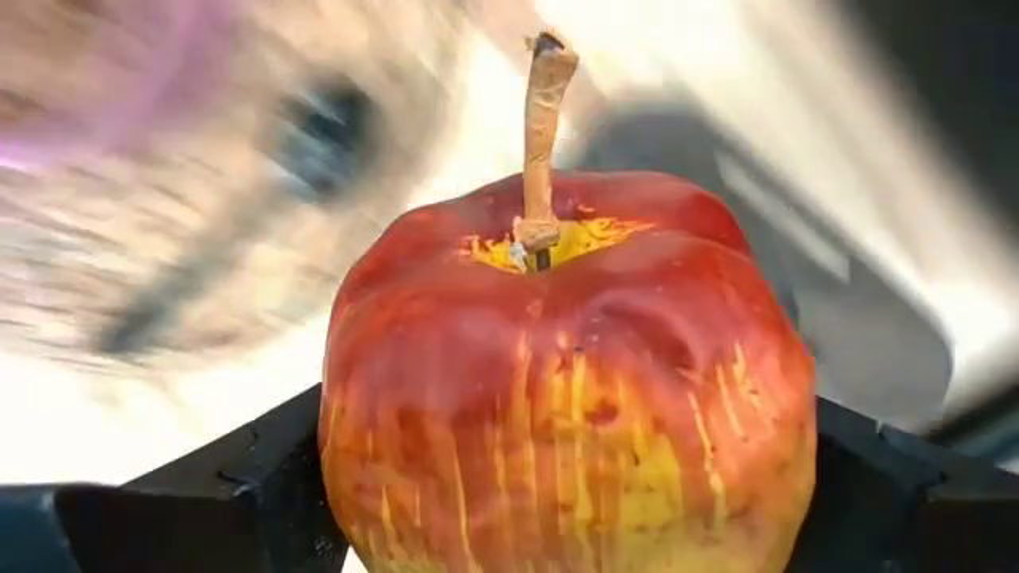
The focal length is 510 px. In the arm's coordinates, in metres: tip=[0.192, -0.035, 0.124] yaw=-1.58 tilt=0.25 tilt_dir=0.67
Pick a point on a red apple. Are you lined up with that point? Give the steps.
Red apple: at (566, 390)
Where the gripper would land: (554, 377)
Gap right in the image ≈ 0.005 m
Gap up in the image ≈ 0.015 m, after correcting for the viewing angle (in raw pixels, the point is below the landing spot)
Image right, in the arm's axes = (cos(yaw), sin(yaw)) = (cos(-1.58), sin(-1.58)) = (-0.009, -1.000)
Image up, in the arm's axes = (-sin(yaw), cos(yaw)) = (1.000, -0.009)
Move = gap right × image right + gap up × image up = 0.005 × (-0.009, -1.000) + 0.015 × (1.000, -0.009) = (0.015, -0.005) m
Goal = tip + move = (0.192, -0.035) + (0.015, -0.005) = (0.207, -0.040) m
Distance to move = √(0.015² + (-0.005)²) = 0.016 m
Lined up (within 0.02 m)? 0.016 < 0.02, so yes
